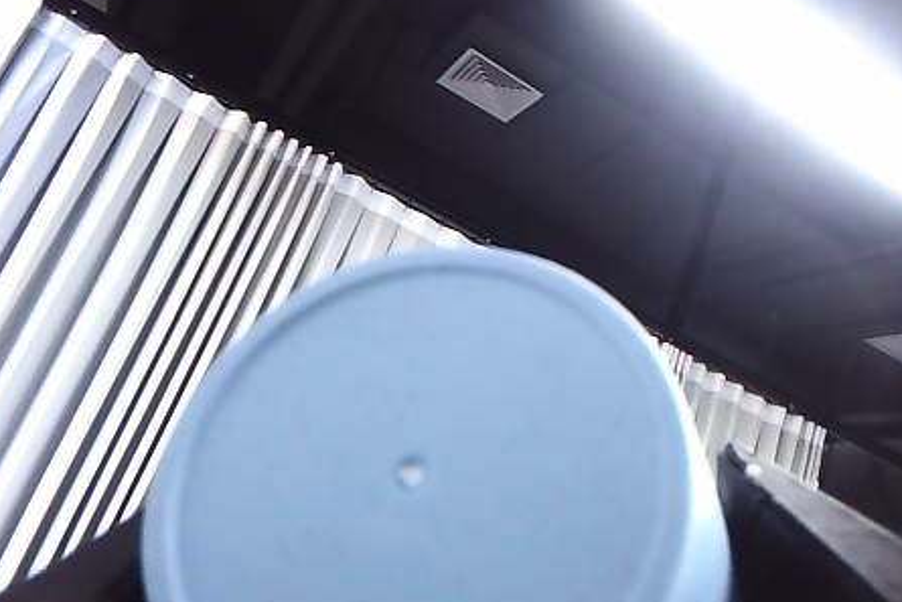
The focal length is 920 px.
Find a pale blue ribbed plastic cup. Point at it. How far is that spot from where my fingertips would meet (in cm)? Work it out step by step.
Where the fingertips would meet: pixel (482, 479), depth ≈ 13.3 cm
Pale blue ribbed plastic cup: pixel (430, 503), depth ≈ 8.9 cm
Forward = object depth - fingertip depth = 8.9 - 13.3 = -4.4 cm
Right of the fingertips ≈ -0.5 cm
Down from the fingertips ≈ -0.7 cm
Distance = sqrt(forward^2 + right^2 + down^2) = sqrt((-4.4)^2 + (-0.5)^2 + (-0.7)^2) = 4.5 cm
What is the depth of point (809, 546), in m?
0.101
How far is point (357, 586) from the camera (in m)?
0.085
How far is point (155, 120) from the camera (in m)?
2.839
